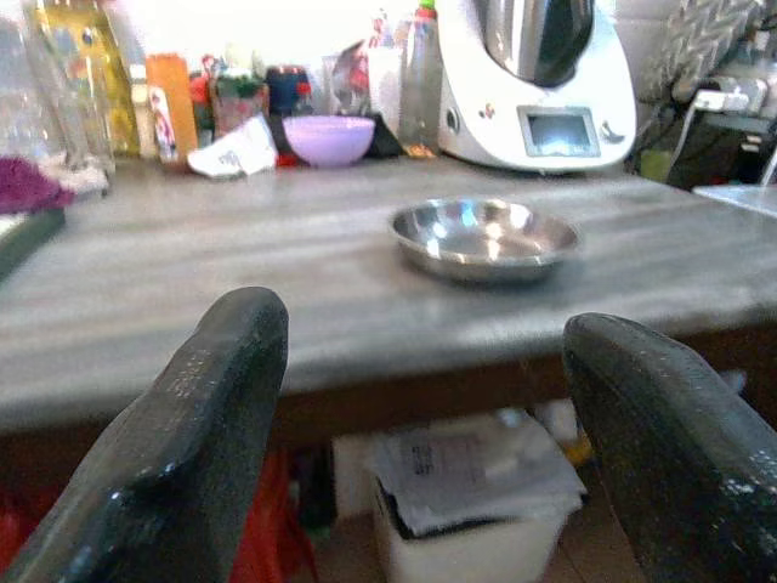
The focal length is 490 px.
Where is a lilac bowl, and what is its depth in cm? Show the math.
Pixel: (328, 140)
Endpoints: (289, 141), (370, 141)
Apparent span = 370 − 289 = 81 px
Real span ≈ 12.1 cm
Depth = focal length × real span ÷ apparent span = 490 × 12.1 ÷ 81 = 73.2 cm
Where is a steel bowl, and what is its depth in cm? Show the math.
Pixel: (468, 239)
Endpoints: (398, 241), (577, 241)
Apparent span = 577 − 398 = 179 px
Real span ≈ 14.5 cm
Depth = focal length × real span ÷ apparent span = 490 × 14.5 ÷ 179 = 39.7 cm
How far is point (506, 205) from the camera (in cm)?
45.0
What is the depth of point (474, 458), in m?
0.830
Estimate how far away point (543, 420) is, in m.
0.932
